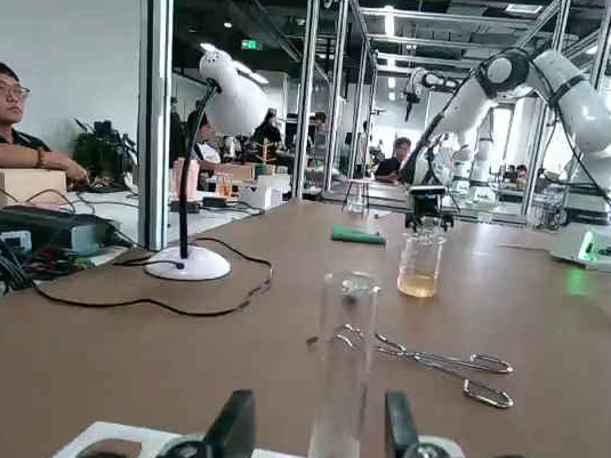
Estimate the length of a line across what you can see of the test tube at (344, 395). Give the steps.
Real span ≈ 1.5 cm
Opposite edges: (317, 393), (365, 398)
Apparent span = √((365 - 317)² + (398 - 393)²) = 48 px
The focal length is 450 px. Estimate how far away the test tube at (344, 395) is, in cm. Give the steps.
Distance from the camera = focal length · real span / apparent span = 450 · 1.5 / 48 = 14.1 cm
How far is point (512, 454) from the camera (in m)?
0.364
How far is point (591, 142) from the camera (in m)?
1.128
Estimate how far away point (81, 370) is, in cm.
40.6
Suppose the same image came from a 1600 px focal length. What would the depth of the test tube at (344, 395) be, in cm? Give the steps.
Distance from the camera = focal length · real span / apparent span = 1600 · 1.5 / 48 = 50.0 cm
